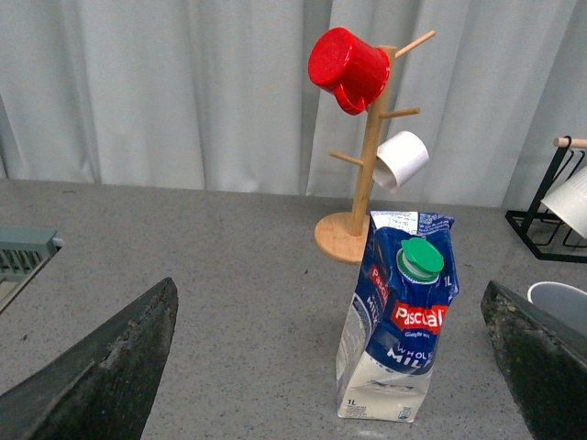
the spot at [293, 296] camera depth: 0.484 metres
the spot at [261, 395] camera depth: 0.366 metres
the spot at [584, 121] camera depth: 0.629 metres
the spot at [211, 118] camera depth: 0.638 metres
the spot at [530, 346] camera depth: 0.082 metres
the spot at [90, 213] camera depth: 0.618 metres
